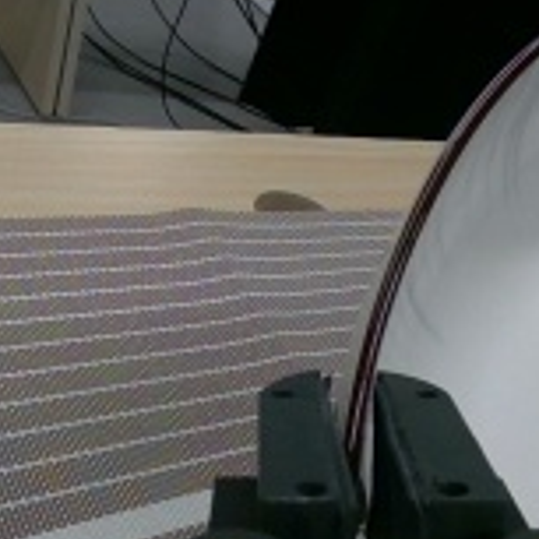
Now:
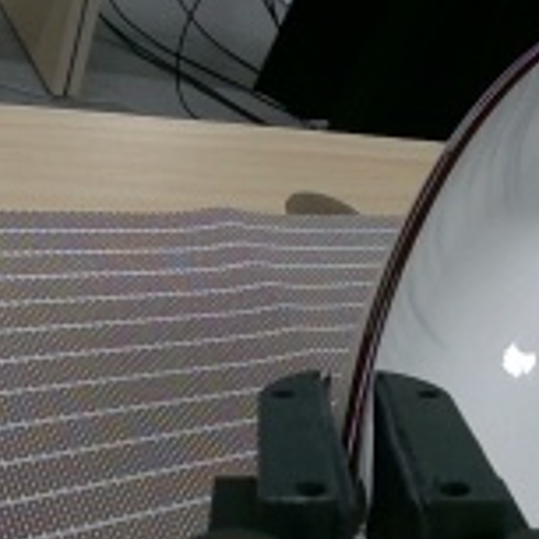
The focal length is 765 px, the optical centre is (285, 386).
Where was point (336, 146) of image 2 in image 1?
[307, 147]
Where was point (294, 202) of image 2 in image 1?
[263, 201]
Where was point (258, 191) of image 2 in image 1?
[229, 193]
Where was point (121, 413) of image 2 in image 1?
[103, 393]
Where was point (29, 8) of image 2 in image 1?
[16, 32]
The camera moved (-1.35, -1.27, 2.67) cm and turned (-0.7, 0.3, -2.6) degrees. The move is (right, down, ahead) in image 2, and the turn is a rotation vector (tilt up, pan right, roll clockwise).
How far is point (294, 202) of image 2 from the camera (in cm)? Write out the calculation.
Match in image 1: (263, 201)
Lens distortion: small
Without the rotation = (263, 201) rotated by (0.7, -0.3, 2.6) degrees = (268, 190)
Parallax in x = 268 − 294 = -26 px
Pixels from centre = 268 − 285 = -17 px
Depth = (focal length × move right − pixels from centre × move ahead) ÷ parallax = (765 × (-1.35) − (-17) × 2.67) ÷ (-26) = (-1032.75 − (-45.39)) ÷ (-26) = -987.36 ÷ (-26) = 38.0 cm
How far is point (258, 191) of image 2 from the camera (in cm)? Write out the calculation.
Match in image 1: (229, 193)
Lens distortion: small
Without the rotation = (229, 193) rotated by (0.7, -0.3, 2.6) degrees = (234, 181)
Parallax in x = 234 − 258 = -24 px
Pixels from centre = 234 − 285 = -51 px
Depth = (focal length × move right − pixels from centre × move ahead) ÷ parallax = (765 × (-1.35) − (-51) × 2.67) ÷ (-24) = (-1032.75 − (-136.17)) ÷ (-24) = -896.58 ÷ (-24) = 37.4 cm
